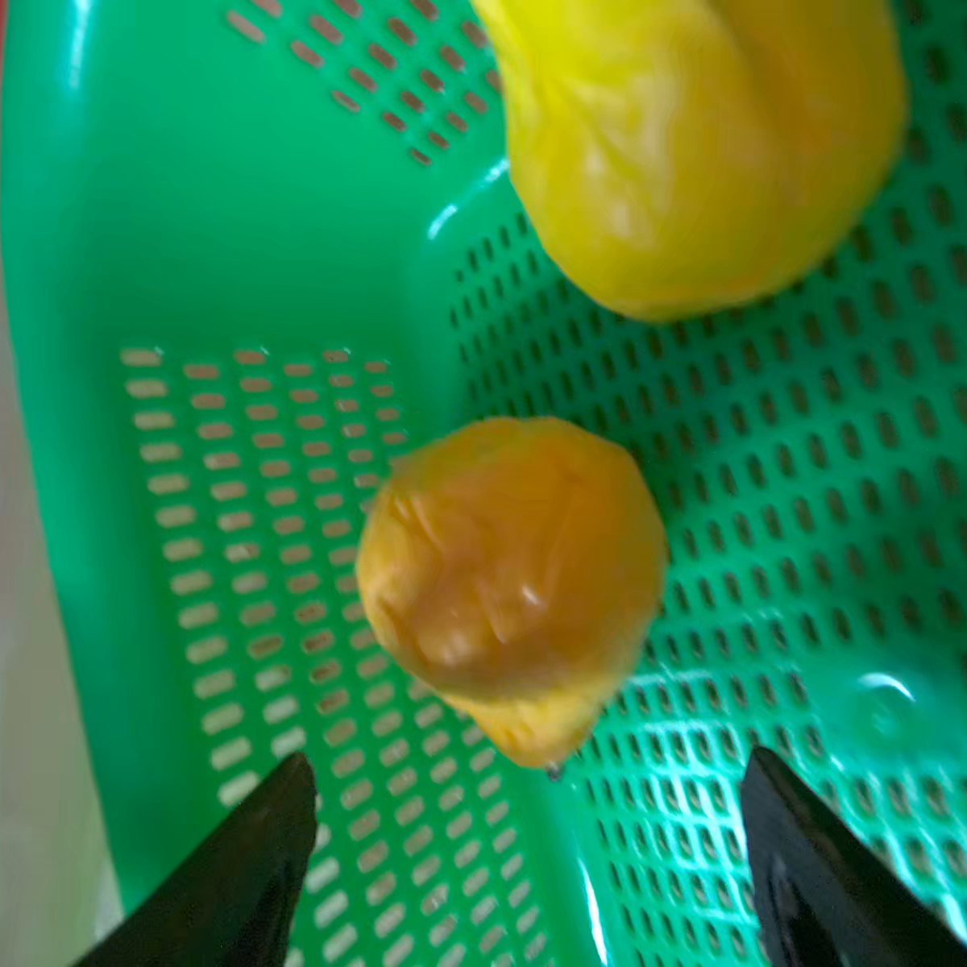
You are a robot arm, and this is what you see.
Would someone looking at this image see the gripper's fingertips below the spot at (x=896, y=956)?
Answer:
No.
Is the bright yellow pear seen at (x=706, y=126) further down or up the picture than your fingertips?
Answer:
The bright yellow pear seen at (x=706, y=126) is further up in the picture.
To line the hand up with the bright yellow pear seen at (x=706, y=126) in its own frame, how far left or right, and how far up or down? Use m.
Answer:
The sideways and vertical offset from the gripper's axis to the bright yellow pear seen at (x=706, y=126) is 0.024 meters to the right and 0.095 meters up.
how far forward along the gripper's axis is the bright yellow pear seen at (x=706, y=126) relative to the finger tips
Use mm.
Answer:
About 29 millimeters.
